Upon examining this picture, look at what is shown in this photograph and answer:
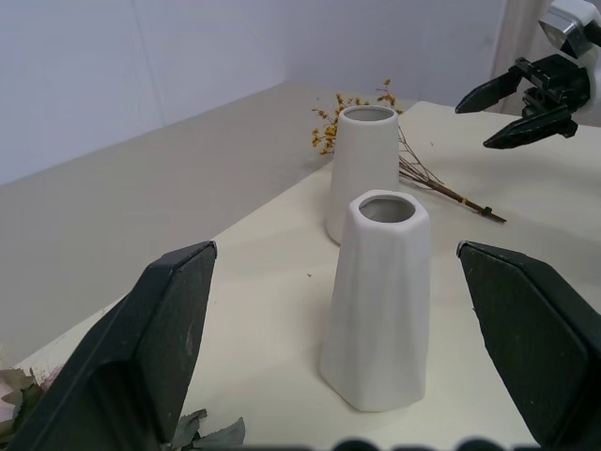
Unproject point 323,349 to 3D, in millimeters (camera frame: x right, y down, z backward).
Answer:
(17, 84, -252)

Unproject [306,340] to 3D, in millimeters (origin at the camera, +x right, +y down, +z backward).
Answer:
(6, 92, -299)

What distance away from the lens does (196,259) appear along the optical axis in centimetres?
8.8

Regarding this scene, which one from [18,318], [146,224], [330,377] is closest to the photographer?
[330,377]

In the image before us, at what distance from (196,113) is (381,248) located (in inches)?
27.84

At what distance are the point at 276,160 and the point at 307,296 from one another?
302 mm

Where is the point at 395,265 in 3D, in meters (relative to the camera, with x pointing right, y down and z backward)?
(0.051, 0.020, -0.195)

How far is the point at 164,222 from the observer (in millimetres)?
458

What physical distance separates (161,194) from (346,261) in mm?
382

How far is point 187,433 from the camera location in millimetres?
237

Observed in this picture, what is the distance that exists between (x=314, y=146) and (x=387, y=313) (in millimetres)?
453

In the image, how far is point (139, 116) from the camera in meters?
0.691

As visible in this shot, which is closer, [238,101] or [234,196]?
[234,196]

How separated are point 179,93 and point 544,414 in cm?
79.7

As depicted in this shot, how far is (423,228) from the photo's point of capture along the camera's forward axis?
194 millimetres

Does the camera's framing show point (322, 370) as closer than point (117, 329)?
No

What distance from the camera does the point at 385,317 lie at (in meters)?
0.208

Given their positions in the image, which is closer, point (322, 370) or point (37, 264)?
point (322, 370)

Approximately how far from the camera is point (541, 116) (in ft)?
1.133

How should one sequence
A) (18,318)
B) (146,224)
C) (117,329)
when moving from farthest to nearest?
1. (146,224)
2. (18,318)
3. (117,329)

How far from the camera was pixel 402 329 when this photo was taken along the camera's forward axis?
216 mm

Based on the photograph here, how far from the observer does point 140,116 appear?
27.28 inches

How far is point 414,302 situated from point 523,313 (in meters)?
0.140
